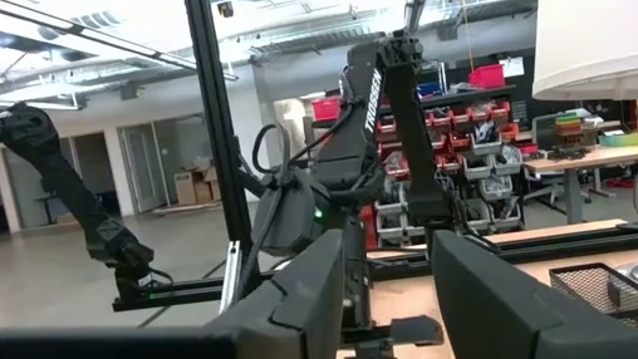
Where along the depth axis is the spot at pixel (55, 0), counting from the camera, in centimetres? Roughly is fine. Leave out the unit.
388

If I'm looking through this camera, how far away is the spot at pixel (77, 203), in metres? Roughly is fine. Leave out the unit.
0.75

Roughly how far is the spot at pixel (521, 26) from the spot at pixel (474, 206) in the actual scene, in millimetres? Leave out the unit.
3537

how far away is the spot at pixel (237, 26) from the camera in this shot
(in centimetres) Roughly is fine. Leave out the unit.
476

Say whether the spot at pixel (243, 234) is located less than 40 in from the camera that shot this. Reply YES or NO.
YES.

